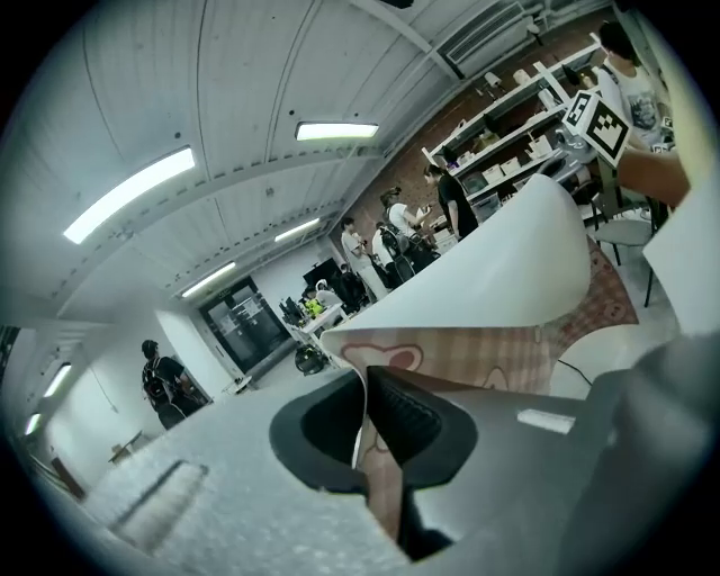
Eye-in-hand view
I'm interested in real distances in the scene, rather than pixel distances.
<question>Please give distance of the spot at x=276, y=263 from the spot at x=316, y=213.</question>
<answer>1.80 meters</answer>
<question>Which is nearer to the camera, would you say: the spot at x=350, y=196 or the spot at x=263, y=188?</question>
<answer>The spot at x=263, y=188</answer>
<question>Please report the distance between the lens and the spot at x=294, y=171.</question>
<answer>2.28 meters</answer>
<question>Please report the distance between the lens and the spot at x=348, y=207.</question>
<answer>4.41 meters</answer>
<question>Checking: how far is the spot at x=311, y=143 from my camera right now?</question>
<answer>1.90 meters</answer>
